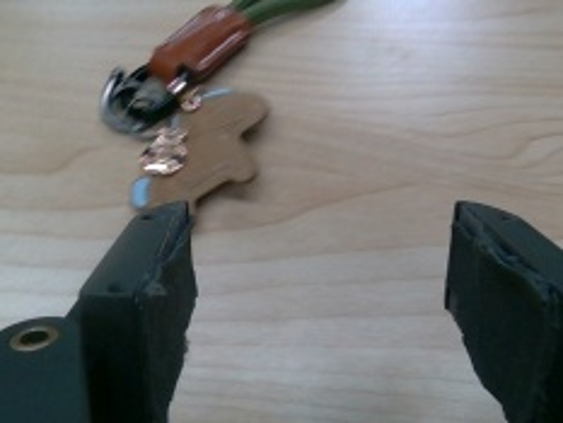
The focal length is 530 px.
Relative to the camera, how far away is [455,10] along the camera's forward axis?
0.215 m

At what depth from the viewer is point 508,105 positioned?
0.188 metres

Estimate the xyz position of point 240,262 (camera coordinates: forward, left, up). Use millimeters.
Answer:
(158, 12, -15)

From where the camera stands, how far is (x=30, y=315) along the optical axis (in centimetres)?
15.2

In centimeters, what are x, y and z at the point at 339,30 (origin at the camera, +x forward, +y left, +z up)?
(21.1, -2.3, 7.3)

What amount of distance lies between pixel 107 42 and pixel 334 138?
10.3 centimetres

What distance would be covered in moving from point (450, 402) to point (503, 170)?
3.10 inches

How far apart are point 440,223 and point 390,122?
4.3 centimetres

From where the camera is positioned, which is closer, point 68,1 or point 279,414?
point 279,414

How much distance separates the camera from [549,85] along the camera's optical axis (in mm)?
192

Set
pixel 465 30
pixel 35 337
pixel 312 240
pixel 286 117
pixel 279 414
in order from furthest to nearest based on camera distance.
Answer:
pixel 465 30 → pixel 286 117 → pixel 312 240 → pixel 279 414 → pixel 35 337

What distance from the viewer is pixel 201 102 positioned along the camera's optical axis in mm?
183

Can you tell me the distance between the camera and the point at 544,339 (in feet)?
0.230

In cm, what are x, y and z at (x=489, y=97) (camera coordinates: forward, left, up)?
(19.0, -7.5, 4.1)

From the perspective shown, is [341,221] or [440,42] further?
[440,42]

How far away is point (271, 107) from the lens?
0.190 m

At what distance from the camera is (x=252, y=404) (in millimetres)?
137

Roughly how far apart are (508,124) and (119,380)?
0.159m

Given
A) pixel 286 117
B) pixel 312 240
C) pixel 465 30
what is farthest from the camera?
pixel 465 30

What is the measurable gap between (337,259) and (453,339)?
0.039m

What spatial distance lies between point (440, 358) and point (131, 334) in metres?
0.098

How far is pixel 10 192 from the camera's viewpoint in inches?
6.85

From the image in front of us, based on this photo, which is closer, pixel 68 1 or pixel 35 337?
pixel 35 337
